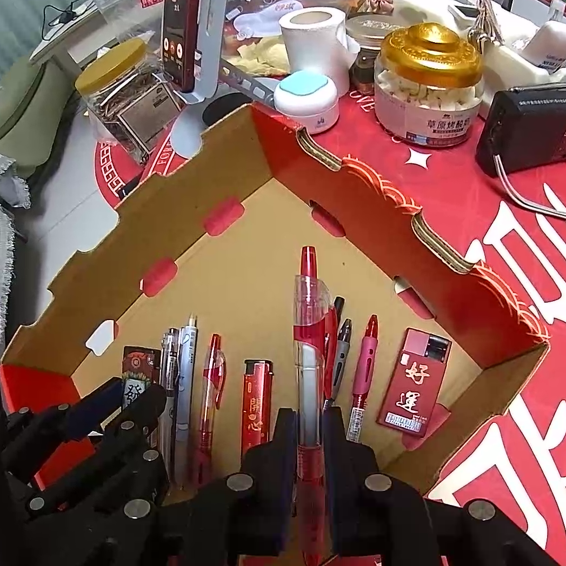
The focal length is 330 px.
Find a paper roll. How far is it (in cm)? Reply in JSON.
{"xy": [335, 55], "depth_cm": 24.2}
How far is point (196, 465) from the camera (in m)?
0.220
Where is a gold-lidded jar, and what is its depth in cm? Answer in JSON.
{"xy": [428, 70], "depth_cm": 19.0}
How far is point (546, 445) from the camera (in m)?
0.197
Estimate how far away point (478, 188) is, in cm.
25.3
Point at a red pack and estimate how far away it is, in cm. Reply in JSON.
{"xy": [419, 371], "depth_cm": 21.2}
